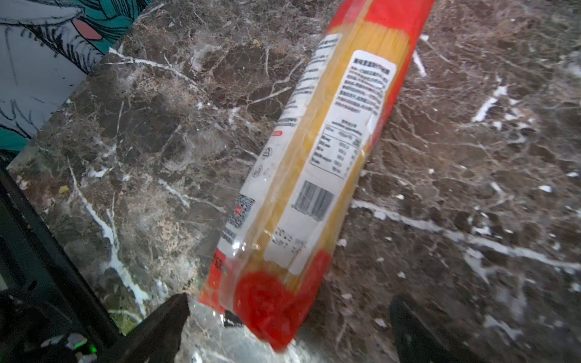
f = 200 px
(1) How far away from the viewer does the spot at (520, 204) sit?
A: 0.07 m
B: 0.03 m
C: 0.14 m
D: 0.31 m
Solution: C
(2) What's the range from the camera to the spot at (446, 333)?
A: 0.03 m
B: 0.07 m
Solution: B
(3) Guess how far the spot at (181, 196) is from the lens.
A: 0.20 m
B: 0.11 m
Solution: A
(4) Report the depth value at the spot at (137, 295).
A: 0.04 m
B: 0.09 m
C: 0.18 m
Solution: C
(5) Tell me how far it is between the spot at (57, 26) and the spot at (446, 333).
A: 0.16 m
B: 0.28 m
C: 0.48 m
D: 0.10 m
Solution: C
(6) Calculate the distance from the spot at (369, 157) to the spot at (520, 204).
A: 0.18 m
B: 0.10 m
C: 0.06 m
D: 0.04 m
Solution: B
